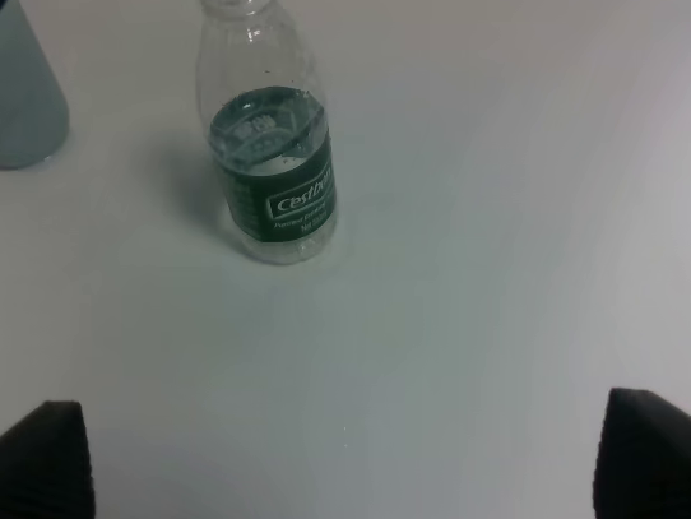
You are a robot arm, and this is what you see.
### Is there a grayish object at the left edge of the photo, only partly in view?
Yes, a grayish object is partly in view at the left edge.

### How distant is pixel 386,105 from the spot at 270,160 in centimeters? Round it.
Best guess: 16 centimetres.

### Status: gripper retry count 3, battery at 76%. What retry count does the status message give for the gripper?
The gripper retry count is 3.

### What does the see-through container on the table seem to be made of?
Clear plastic

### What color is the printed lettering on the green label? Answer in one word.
White

